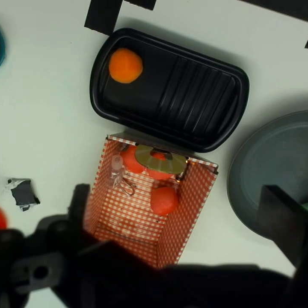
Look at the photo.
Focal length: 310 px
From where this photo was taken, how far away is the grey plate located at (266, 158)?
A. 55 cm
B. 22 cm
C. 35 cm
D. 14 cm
A
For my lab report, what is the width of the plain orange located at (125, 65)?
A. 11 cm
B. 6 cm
B
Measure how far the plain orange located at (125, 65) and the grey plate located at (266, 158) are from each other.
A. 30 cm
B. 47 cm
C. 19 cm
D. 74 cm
A
